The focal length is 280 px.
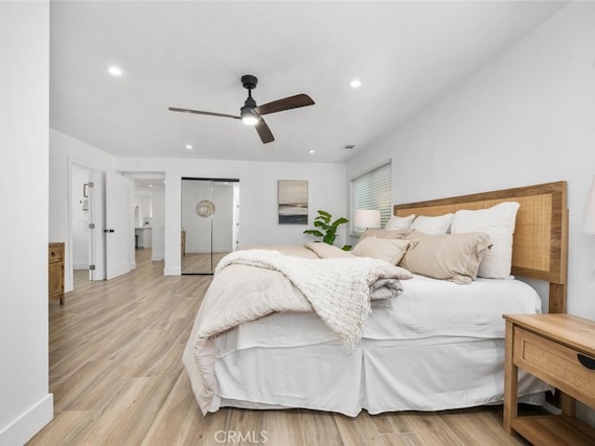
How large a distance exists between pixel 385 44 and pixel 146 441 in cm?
280

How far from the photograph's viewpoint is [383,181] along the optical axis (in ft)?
14.2

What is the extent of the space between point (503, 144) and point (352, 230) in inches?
142

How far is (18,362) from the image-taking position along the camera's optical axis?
1.26m

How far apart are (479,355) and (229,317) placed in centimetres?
144

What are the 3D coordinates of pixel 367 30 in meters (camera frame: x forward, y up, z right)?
(1.88, 1.29, 0.47)

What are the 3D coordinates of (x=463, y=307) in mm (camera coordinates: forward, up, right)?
(1607, -482, 943)

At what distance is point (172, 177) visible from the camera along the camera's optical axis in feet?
18.3

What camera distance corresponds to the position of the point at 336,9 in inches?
66.5

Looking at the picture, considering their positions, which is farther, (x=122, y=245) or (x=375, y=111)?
(x=122, y=245)

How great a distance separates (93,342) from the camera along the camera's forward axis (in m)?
2.39

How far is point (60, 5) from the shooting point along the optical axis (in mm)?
1616

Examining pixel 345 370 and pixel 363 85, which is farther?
pixel 363 85

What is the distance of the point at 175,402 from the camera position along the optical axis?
5.34 feet

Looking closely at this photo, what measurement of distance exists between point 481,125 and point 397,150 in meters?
1.43

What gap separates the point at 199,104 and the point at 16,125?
6.42ft

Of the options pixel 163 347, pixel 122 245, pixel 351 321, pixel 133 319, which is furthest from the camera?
pixel 122 245

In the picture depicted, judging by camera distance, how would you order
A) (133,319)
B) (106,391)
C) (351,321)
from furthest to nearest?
(133,319) → (106,391) → (351,321)

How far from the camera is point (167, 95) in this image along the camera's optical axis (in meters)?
2.80

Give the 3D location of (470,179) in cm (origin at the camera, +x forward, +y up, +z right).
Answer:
(244, 38, 149)

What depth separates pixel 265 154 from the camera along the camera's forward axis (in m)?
5.25

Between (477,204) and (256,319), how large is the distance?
1.97 meters

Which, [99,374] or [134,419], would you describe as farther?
[99,374]
